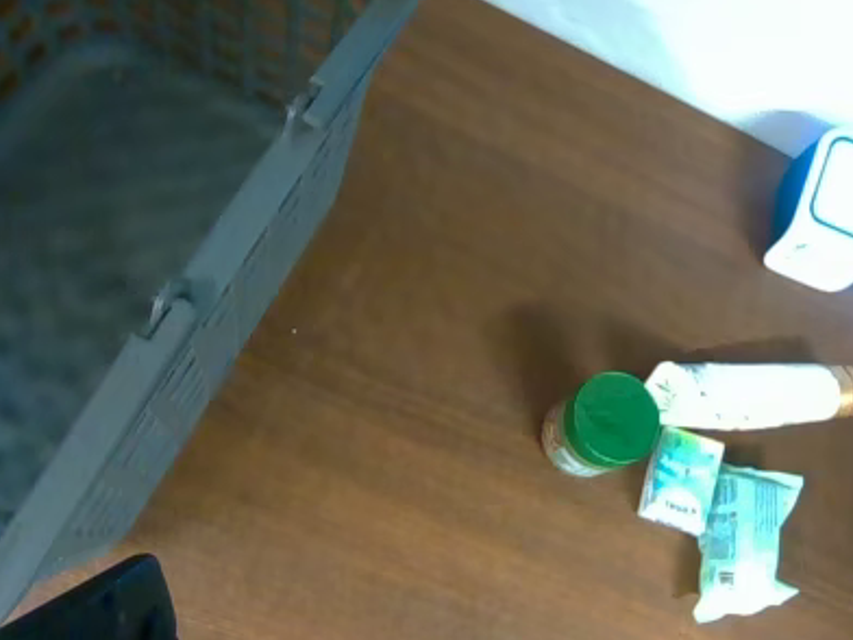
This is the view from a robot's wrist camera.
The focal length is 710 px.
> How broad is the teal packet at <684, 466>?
0.055 meters
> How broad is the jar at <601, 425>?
0.061 meters
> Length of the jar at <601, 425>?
0.091 meters
